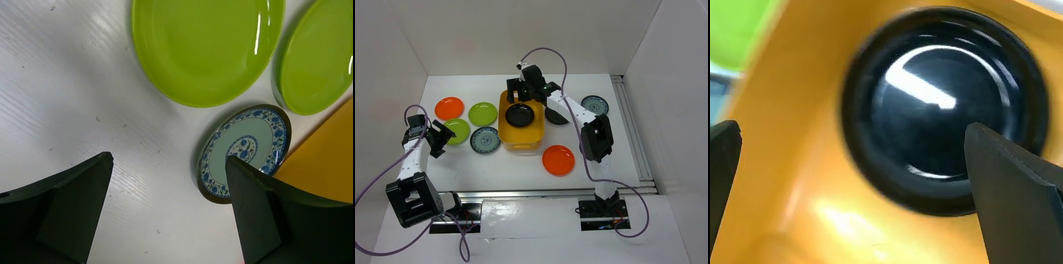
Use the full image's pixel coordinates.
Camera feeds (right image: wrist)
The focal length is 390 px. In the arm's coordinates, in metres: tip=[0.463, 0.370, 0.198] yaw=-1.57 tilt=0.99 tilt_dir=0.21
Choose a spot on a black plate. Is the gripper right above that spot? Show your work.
Black plate: at (942, 108)
Spot straight below the gripper: (921, 123)
Error right in the image ≈ 0.016 m
Error up in the image ≈ 0.011 m
Image right, in the arm's axes = (cos(yaw), sin(yaw)) = (cos(-1.57), sin(-1.57)) = (0.001, -1.000)
Image up, in the arm's axes = (-sin(yaw), cos(yaw)) = (1.000, 0.001)
Move = error right · image right + error up · image up = 0.016 · (0.001, -1.000) + 0.011 · (1.000, 0.001) = (0.011, -0.016) m
New position = tip + move = (0.463, 0.370) + (0.011, -0.016) = (0.474, 0.354) m
Distance to move = √(0.011² + (-0.016)²) = 0.019 m
Lined up (within 0.02 m)? 0.019 < 0.02, so yes
